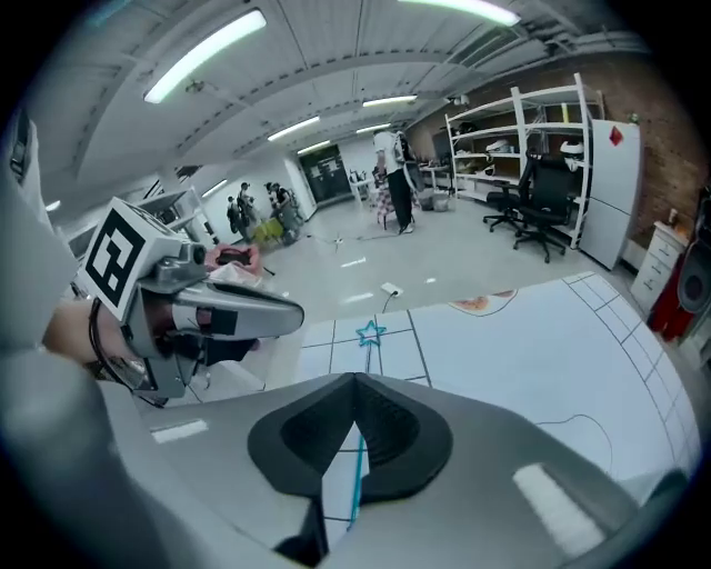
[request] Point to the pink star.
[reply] Not in the image.
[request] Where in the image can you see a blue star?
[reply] (369, 331)
